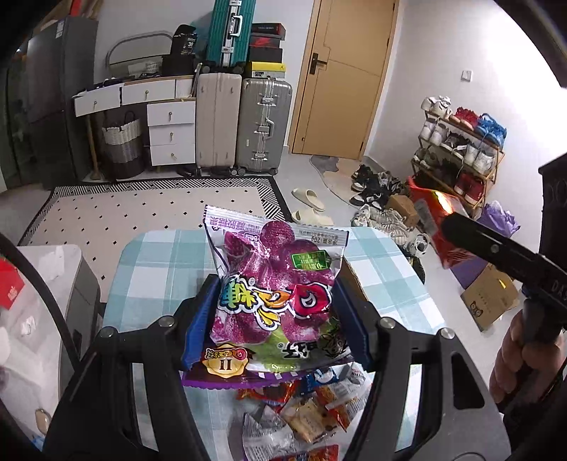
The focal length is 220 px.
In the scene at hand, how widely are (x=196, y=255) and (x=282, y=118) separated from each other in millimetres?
1461

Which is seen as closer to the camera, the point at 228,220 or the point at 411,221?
the point at 228,220

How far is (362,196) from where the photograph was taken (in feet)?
6.277

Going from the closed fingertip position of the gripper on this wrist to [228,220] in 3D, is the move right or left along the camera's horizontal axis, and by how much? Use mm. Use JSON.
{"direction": "left", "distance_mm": 26}

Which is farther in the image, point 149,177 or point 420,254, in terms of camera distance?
point 149,177

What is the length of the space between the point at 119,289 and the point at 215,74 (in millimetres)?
1535

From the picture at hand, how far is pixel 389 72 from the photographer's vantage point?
83.20 inches

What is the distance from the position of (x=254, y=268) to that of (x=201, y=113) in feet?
5.655

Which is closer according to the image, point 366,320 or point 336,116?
point 366,320

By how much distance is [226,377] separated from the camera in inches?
3.03

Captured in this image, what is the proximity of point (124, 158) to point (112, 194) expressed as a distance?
0.327 meters

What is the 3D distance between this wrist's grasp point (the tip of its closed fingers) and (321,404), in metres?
0.302

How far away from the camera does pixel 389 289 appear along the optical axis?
449 millimetres

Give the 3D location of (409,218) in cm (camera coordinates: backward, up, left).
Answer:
(-155.1, 4.5, -107.3)

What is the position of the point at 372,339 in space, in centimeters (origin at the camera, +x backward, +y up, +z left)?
(-6.6, -4.2, -3.5)

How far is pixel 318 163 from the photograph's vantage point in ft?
7.904

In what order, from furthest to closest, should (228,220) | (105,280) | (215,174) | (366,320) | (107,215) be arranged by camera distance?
(215,174)
(107,215)
(105,280)
(228,220)
(366,320)

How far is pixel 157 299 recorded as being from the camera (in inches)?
15.08

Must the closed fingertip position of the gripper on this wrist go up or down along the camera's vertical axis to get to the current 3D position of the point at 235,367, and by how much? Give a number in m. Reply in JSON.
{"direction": "down", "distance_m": 0.030}

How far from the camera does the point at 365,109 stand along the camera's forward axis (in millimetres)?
2423

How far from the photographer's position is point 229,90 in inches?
54.75

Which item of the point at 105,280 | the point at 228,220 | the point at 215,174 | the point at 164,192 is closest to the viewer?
the point at 228,220

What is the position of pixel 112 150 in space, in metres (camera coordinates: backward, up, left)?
(-1.400, 0.632, 1.418)

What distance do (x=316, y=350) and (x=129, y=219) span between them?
156.3 centimetres

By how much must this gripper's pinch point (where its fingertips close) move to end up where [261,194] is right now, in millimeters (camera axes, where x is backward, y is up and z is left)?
(-1553, 262, 127)

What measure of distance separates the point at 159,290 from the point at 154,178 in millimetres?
1607

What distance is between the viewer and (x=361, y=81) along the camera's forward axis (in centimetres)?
213.5
